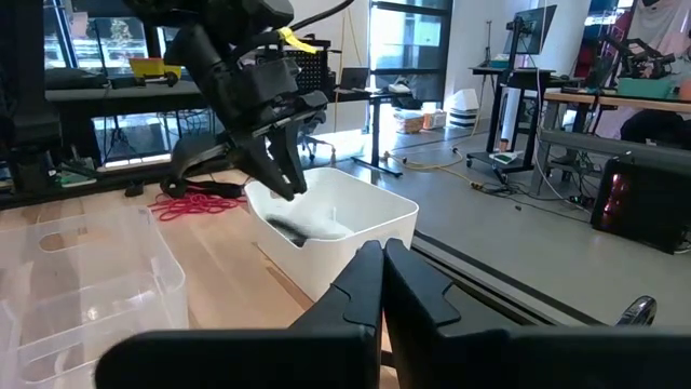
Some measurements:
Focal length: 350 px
**Question:** sideways move needed to align with the white basket located at (341, 199), in inches?
**Answer:** That's 1.1 inches left.

**Question:** Along the approach axis only, how far from the fingertips to the white basket located at (341, 199), in inches?
**Answer:** I'd say 15.0 inches.

